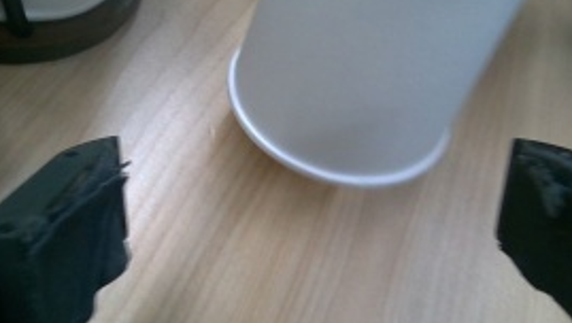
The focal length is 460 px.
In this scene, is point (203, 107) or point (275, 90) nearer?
point (275, 90)

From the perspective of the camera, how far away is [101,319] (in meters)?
0.14

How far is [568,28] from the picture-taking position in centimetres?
31.4

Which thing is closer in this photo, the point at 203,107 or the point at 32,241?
the point at 32,241

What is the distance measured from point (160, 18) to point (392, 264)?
147mm

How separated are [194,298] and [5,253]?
4.02 inches

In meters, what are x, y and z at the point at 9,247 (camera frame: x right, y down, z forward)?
(-0.037, 0.011, 0.060)

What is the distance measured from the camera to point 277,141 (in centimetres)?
16.1

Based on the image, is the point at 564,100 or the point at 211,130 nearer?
the point at 211,130

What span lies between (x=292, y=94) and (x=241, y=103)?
1.08 inches

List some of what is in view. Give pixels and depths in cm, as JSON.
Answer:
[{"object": "cup", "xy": [368, 37], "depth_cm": 12.4}]

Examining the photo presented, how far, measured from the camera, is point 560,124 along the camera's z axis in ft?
0.87

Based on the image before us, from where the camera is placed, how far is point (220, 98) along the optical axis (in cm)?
19.6

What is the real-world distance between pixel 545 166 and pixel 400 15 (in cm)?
5.5

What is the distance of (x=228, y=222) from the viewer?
0.17 meters

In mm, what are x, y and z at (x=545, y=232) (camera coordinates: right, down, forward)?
(44, 12, 79)

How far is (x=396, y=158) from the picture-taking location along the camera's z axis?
158 mm

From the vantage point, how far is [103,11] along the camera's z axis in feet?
0.60
